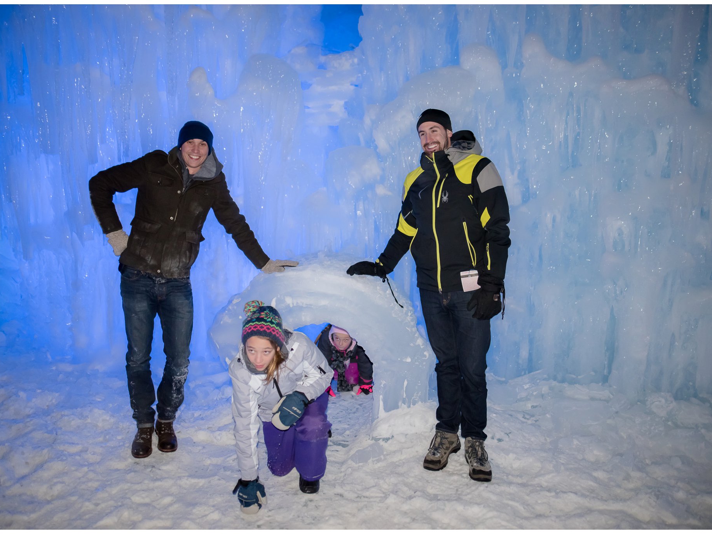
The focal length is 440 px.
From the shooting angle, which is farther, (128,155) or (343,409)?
(128,155)

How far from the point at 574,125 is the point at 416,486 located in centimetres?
290

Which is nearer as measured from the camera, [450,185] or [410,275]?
[450,185]

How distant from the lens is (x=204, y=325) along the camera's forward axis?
4.75 metres

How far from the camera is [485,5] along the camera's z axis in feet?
12.0

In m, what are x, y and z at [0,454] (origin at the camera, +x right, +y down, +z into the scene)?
(-2.16, 1.14, 2.64)

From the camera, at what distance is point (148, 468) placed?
8.32 feet

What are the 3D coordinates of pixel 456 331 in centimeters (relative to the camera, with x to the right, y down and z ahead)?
(56, 36, 249)

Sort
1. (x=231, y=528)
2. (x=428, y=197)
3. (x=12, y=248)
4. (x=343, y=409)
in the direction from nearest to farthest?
(x=231, y=528) → (x=428, y=197) → (x=343, y=409) → (x=12, y=248)

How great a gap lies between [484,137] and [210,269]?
9.57ft

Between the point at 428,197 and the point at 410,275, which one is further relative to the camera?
the point at 410,275

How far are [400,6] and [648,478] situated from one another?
3.83 meters

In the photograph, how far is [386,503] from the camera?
7.40ft

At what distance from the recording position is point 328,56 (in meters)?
5.95

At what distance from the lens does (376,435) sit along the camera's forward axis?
2.78 m

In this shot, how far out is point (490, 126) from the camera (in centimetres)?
364

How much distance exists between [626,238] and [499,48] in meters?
1.83

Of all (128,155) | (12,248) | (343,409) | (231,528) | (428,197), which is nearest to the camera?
(231,528)

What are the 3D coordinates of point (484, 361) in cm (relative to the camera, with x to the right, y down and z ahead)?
(70, 52, 246)

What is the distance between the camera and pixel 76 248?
15.3 ft

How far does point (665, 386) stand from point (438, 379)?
6.83ft

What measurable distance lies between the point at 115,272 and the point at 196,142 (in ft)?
8.82

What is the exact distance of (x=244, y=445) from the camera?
2.17m
